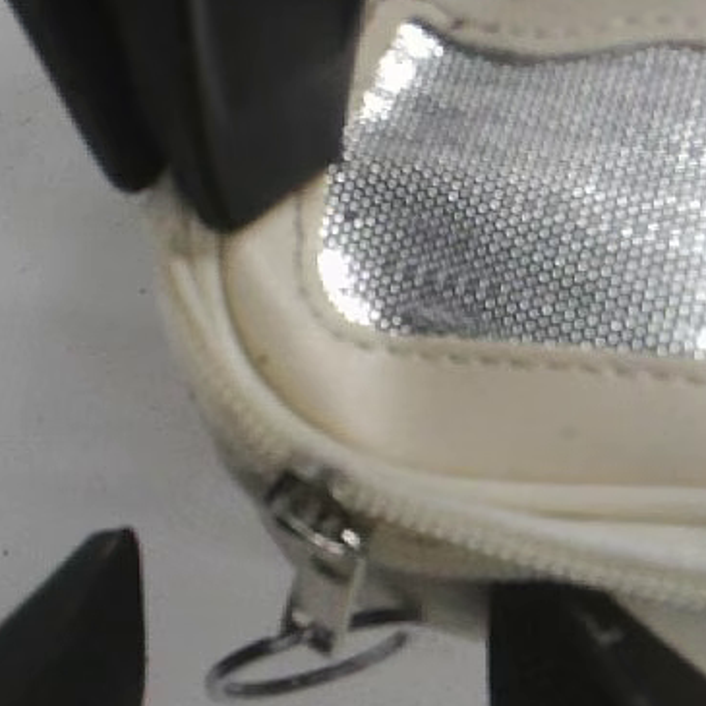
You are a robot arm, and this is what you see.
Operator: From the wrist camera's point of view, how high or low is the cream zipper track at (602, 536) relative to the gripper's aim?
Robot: up by 25 millimetres
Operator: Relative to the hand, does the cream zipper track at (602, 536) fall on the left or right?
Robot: right
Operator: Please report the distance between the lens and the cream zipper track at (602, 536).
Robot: 93 millimetres
